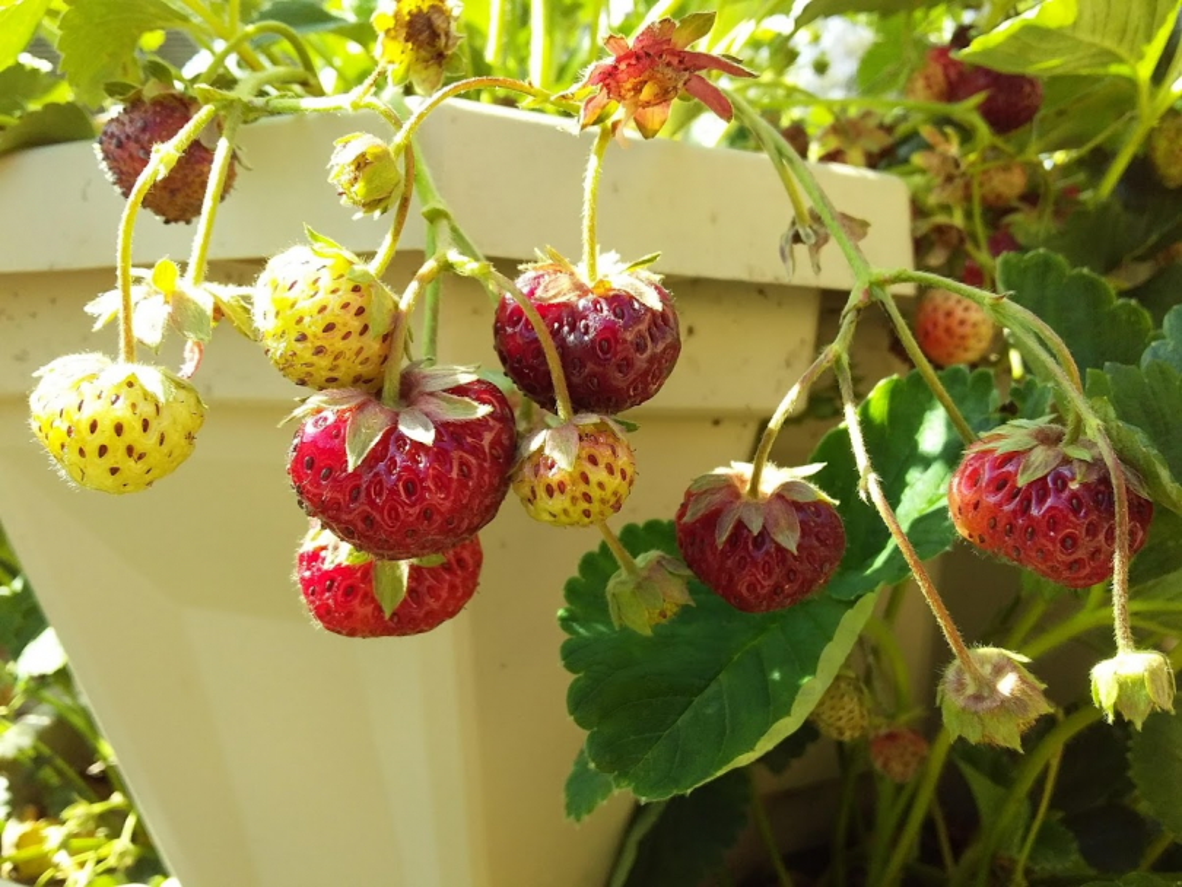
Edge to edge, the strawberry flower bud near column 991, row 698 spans 1.3 centimetres.
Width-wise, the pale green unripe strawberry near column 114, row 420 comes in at 1.8 centimetres.
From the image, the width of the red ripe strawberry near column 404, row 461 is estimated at 2.4 centimetres.
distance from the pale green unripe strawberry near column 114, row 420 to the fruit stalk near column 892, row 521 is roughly 8.3 centimetres
